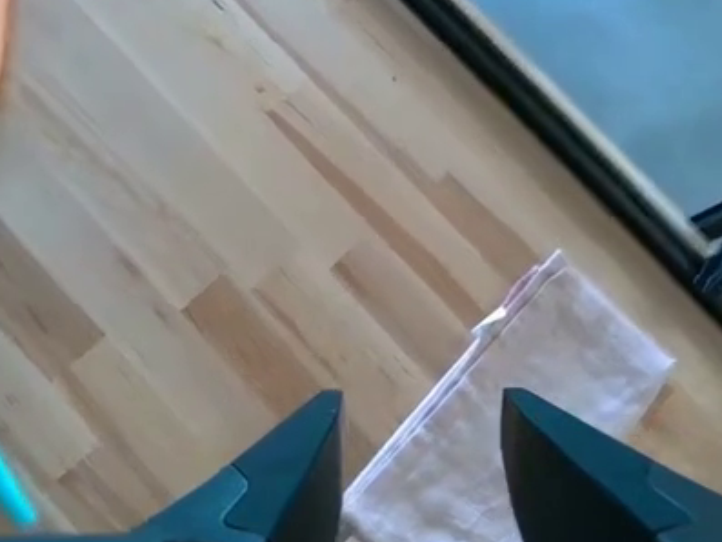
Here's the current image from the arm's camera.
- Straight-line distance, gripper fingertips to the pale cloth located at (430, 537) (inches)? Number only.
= 11.6
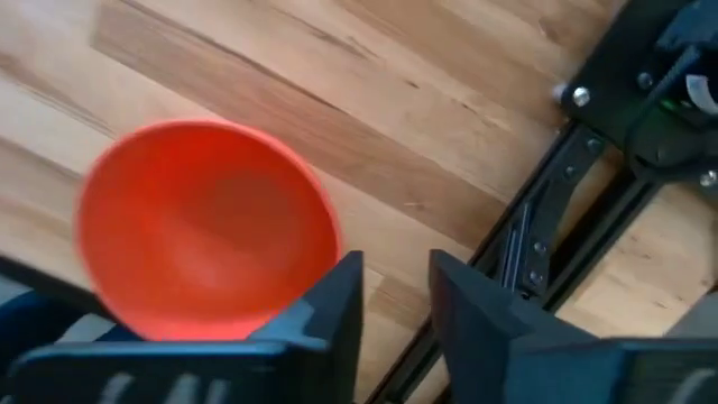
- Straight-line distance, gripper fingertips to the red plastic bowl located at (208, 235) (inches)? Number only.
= 7.7
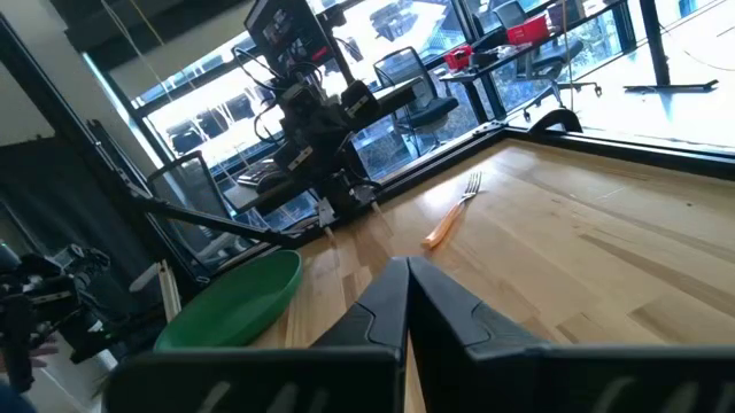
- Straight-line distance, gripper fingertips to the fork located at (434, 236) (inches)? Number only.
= 16.3
